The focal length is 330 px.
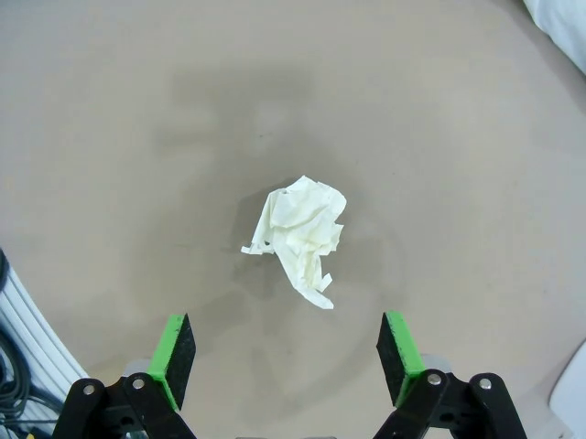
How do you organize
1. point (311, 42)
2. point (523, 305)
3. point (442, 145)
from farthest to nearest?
point (523, 305) > point (442, 145) > point (311, 42)

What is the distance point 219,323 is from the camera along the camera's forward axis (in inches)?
8.44

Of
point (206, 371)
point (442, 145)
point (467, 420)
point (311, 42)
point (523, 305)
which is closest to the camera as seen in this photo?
point (467, 420)

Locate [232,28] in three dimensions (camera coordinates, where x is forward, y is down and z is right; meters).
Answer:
(0.168, -0.117, -0.036)

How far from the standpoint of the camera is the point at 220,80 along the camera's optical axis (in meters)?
0.17

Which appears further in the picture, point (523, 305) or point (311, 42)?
point (523, 305)

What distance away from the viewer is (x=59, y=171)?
0.17 m

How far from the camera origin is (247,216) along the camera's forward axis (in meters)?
0.20

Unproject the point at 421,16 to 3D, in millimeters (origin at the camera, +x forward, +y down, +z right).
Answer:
(177, -141, 84)

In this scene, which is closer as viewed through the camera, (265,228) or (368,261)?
(265,228)

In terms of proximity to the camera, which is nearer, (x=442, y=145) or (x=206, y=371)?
(x=442, y=145)

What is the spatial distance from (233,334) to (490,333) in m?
0.22

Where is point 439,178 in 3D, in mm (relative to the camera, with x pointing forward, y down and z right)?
(208, -34, 98)

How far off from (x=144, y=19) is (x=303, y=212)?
153mm

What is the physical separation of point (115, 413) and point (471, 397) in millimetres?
109

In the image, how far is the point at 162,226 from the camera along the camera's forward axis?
0.19 meters

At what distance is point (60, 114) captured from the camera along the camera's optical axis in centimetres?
16.5

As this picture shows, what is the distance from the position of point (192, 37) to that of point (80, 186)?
114mm

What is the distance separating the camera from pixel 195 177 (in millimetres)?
188

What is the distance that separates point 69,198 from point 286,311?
0.16 meters

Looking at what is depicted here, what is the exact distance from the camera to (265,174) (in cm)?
19.3

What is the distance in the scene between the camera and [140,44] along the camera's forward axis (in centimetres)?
16.2

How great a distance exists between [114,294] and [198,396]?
0.333 ft
